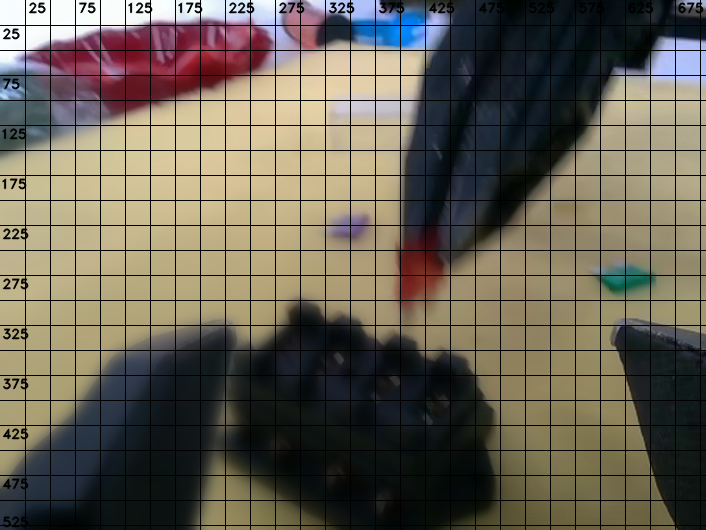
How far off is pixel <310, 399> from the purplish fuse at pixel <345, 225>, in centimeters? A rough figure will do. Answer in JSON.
{"estimate_cm": 14}
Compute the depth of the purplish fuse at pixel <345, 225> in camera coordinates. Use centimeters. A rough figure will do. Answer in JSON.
{"estimate_cm": 28}
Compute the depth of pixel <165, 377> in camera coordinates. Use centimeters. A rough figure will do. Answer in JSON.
{"estimate_cm": 7}
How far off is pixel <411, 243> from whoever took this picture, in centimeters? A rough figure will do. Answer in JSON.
{"estimate_cm": 11}
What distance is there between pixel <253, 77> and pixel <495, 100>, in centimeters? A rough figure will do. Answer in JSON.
{"estimate_cm": 49}
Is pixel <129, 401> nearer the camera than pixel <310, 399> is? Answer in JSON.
{"estimate": true}
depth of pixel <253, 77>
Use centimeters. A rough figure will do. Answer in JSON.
{"estimate_cm": 56}
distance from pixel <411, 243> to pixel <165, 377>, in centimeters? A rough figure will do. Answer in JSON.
{"estimate_cm": 5}
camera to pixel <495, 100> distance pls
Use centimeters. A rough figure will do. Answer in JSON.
{"estimate_cm": 11}
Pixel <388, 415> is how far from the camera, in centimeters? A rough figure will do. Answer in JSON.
{"estimate_cm": 13}
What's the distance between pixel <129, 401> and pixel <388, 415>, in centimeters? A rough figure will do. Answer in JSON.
{"estimate_cm": 8}
